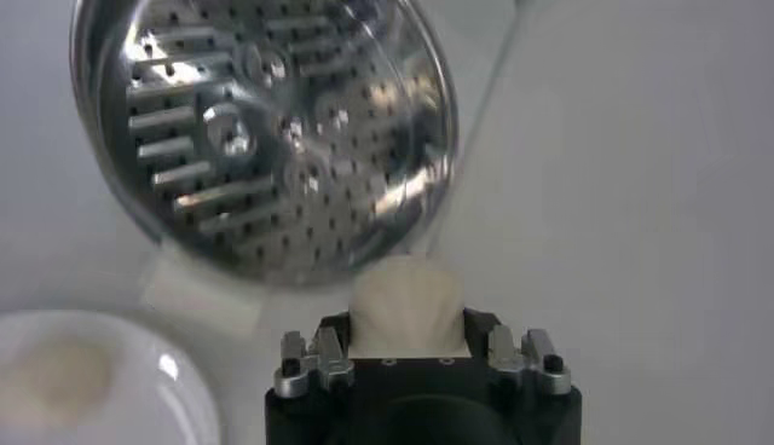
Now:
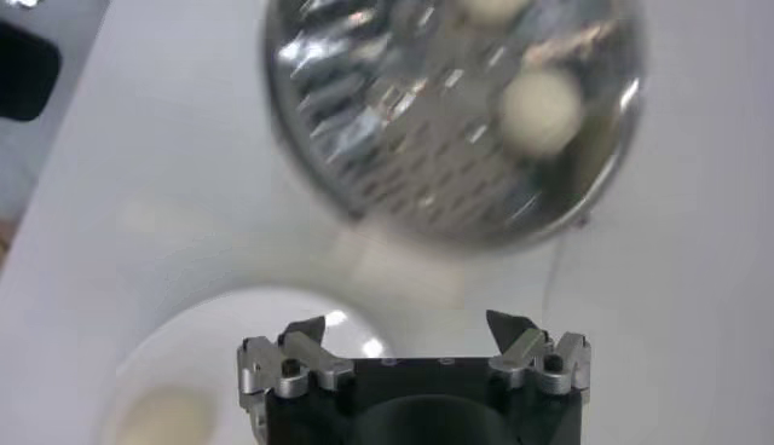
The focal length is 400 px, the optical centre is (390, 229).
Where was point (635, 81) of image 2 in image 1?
[447, 157]
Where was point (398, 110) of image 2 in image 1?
[232, 148]
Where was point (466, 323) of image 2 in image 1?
hidden
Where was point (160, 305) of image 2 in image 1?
out of view
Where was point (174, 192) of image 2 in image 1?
out of view
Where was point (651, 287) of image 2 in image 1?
hidden
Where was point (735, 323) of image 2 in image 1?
hidden
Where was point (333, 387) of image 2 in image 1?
on the gripper
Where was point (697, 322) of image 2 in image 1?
hidden
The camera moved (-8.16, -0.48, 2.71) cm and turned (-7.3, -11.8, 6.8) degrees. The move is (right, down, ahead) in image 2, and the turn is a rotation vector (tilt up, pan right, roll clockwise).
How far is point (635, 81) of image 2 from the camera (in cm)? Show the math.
In image 1: (447, 157)
Lens distortion: small
With the camera's turn undone = (447, 157) rotated by (7.3, 11.8, -6.8) degrees = (525, 86)
Parallax in x = 525 - 635 = -110 px
Pixels from centre = 525 - 390 = 135 px
Depth = (focal length * move right - pixels from centre * move ahead) / parallax = (400 * (-8.16) - 135 * 2.71) / (-110) = (-3264 - 365.85) / (-110) = -3629.85 / (-110) = 33.0 cm
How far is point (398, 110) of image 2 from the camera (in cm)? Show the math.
In image 1: (232, 148)
Lens distortion: small
With the camera's turn undone = (232, 148) rotated by (7.3, 11.8, -6.8) degrees = (307, 114)
Parallax in x = 307 - 398 = -91 px
Pixels from centre = 307 - 390 = -83 px
Depth = (focal length * move right - pixels from centre * move ahead) / parallax = (400 * (-8.16) - (-83) * 2.71) / (-91) = (-3264 - (-224.93)) / (-91) = -3039.07 / (-91) = 33.4 cm
